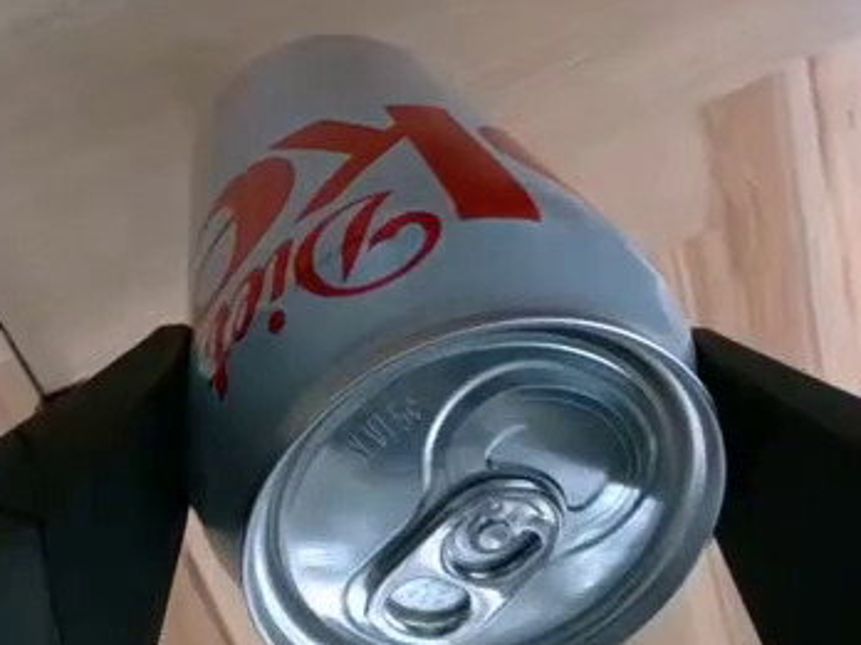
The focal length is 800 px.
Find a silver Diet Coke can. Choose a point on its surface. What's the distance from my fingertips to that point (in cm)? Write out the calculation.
Where the fingertips would meet: at (459, 360), depth ≈ 10.9 cm
Silver Diet Coke can: at (426, 273), depth ≈ 8.0 cm
Forward = object depth - fingertip depth = 8.0 - 10.9 = -2.9 cm
Right of the fingertips ≈ -0.6 cm
Down from the fingertips ≈ -1.4 cm
Total distance = √(forward² + right² + down²) = √((-2.9)² + (-0.6)² + (-1.4)²) = 3.3 cm
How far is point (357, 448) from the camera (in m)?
0.078
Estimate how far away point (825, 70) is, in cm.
28.4
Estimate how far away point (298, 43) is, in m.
0.189
